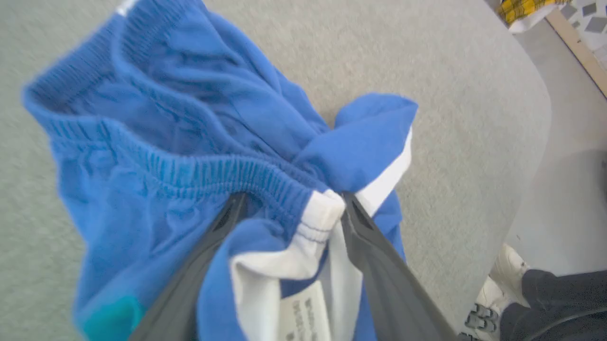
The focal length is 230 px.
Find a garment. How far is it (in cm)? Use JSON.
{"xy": [182, 126], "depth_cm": 11.1}
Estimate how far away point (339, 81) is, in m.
0.185
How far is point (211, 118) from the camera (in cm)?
10.5
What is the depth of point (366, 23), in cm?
22.4
